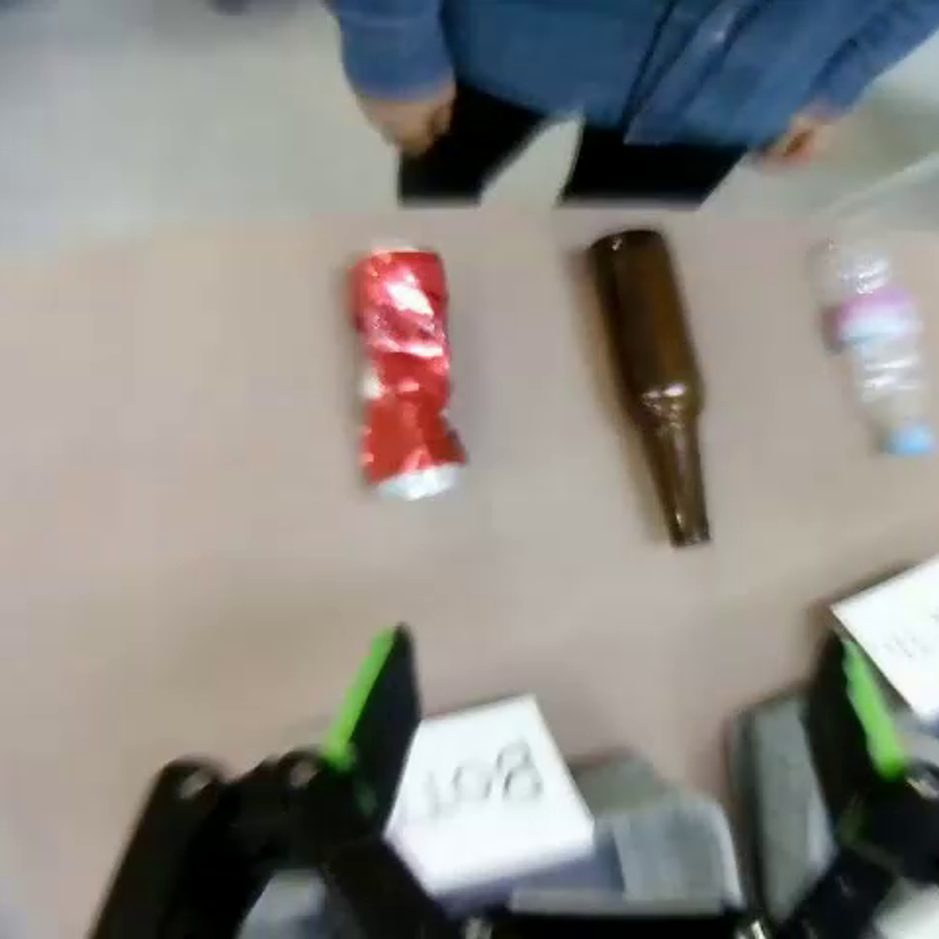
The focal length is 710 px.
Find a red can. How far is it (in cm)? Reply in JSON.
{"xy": [403, 372], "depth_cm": 35.8}
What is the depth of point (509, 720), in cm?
38.0
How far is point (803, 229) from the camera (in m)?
0.522
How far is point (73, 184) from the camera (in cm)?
111.0
